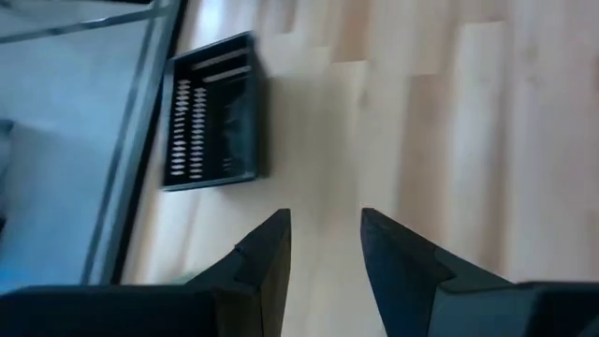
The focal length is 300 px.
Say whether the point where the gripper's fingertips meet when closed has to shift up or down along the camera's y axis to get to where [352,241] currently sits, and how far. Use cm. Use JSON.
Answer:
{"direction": "down", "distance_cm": 4.5}

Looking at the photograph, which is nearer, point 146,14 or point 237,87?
point 237,87

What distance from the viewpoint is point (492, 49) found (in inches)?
10.37

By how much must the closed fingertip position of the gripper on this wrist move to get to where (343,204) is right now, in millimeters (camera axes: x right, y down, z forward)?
(29, 12, 178)

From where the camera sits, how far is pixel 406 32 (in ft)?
0.977

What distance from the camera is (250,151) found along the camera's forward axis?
0.900 feet

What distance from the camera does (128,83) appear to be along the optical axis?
71.42 inches

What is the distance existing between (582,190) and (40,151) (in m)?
2.685

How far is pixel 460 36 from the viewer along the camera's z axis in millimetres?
276

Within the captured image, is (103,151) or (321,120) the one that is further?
(103,151)

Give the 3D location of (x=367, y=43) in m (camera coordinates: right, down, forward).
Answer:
(0.068, -0.132, 0.312)

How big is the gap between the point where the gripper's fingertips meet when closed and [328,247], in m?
0.184

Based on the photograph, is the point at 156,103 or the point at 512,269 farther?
the point at 156,103

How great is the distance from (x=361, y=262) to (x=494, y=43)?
0.741 ft

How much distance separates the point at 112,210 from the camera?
5.429ft

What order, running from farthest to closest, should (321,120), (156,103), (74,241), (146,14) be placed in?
(146,14)
(74,241)
(156,103)
(321,120)

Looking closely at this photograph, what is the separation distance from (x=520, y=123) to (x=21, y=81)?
3190mm

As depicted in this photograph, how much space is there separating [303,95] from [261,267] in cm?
28.4

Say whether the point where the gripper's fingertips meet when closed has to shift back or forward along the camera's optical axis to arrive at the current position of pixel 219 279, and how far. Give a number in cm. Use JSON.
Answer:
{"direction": "back", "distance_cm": 5.0}

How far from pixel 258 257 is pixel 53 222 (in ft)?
7.671

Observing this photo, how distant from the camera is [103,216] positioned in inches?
66.08

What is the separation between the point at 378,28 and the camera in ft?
1.019

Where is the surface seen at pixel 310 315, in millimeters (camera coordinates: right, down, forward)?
(8, 134, 280)

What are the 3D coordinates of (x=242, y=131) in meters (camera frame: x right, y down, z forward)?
(-0.066, -0.045, 0.342)

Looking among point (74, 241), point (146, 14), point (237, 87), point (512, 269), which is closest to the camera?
point (512, 269)

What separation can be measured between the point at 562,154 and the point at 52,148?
100.57 inches

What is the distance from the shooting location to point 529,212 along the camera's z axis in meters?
0.229
